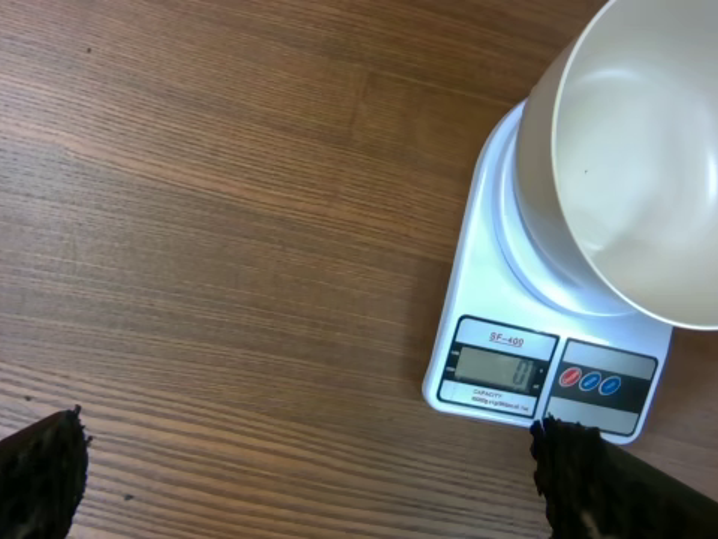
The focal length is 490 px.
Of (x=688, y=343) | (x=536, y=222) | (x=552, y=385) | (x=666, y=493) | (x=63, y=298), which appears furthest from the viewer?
(x=688, y=343)

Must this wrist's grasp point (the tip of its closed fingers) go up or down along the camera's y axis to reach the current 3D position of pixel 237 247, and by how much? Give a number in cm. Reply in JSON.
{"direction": "up", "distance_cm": 4.7}

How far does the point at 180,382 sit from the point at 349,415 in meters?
0.105

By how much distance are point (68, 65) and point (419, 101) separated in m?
0.209

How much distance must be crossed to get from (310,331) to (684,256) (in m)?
0.231

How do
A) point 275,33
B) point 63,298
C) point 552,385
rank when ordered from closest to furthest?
point 63,298 < point 275,33 < point 552,385

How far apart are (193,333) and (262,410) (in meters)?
0.063

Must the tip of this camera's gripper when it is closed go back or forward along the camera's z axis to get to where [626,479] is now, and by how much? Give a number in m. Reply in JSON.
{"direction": "back", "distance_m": 0.019}

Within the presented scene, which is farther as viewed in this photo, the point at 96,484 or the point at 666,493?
the point at 96,484

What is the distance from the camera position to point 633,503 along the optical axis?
74 millimetres

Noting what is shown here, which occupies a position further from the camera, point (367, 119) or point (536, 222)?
point (367, 119)

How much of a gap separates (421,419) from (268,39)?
0.834 ft

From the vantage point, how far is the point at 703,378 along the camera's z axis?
0.360 meters

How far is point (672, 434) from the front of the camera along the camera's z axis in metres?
0.355

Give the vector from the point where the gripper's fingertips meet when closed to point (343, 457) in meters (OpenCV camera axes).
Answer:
(-0.002, 0.084, 0.209)

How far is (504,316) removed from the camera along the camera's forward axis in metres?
0.300

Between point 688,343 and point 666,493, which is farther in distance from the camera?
point 688,343

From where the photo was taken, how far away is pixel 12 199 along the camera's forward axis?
25.9cm

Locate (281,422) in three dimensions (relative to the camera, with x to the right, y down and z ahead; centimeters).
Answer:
(-4.8, 9.4, 29.5)

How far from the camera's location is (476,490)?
1.064 feet

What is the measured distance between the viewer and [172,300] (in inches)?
11.00

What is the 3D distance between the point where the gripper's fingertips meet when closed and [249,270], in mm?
205

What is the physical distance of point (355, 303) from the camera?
0.995 feet

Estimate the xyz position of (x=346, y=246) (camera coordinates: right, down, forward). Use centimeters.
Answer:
(-0.8, -1.4, 30.1)

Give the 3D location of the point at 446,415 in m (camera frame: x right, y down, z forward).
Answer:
(0.056, 0.094, 0.318)

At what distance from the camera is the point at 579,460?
0.089 meters

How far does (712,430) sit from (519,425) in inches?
6.31
